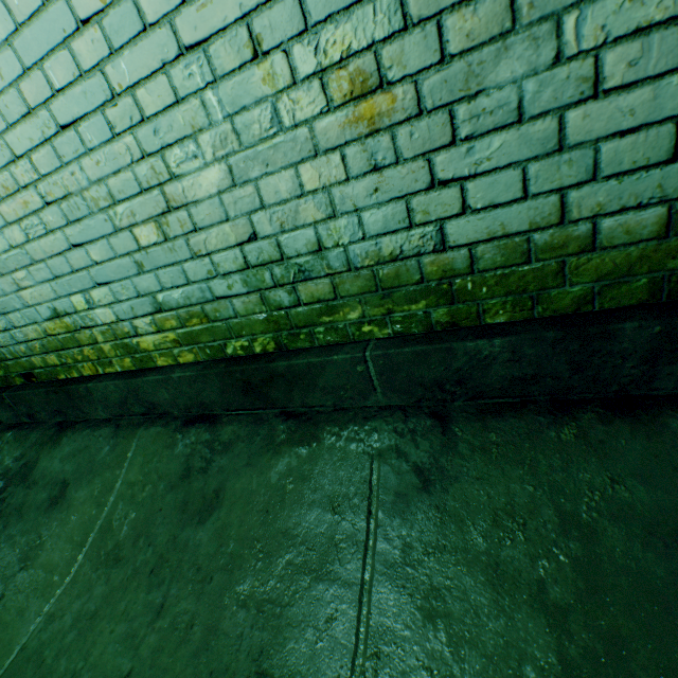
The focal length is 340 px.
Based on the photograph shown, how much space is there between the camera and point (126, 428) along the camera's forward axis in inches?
69.6

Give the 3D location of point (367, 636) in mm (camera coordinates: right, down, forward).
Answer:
(74, 779, 888)

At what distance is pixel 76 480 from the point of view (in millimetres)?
1717

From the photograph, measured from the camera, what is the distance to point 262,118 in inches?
40.3

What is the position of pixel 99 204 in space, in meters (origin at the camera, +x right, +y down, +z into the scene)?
(-0.97, -0.54, 1.36)

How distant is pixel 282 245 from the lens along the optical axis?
121 cm

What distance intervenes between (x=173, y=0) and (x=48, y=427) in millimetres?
2307

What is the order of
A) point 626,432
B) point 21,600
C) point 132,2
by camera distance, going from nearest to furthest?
point 626,432, point 132,2, point 21,600

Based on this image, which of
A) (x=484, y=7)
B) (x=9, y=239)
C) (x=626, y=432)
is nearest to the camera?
(x=484, y=7)

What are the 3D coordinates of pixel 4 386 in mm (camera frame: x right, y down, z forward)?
(-2340, 330, 2373)

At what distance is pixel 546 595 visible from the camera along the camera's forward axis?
81cm

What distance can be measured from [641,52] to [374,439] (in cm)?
120

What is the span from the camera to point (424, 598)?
0.89 metres

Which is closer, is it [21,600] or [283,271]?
[283,271]

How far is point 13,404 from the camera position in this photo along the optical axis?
2.23m

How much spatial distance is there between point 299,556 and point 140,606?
2.01 feet

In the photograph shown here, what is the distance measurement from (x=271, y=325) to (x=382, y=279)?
517mm

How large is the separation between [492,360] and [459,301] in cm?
22

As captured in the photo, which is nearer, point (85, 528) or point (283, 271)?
point (283, 271)

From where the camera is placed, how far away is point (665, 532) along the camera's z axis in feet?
2.59

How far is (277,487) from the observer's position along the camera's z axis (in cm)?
125

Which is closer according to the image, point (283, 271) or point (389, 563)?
point (389, 563)

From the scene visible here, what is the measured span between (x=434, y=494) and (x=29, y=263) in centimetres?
210
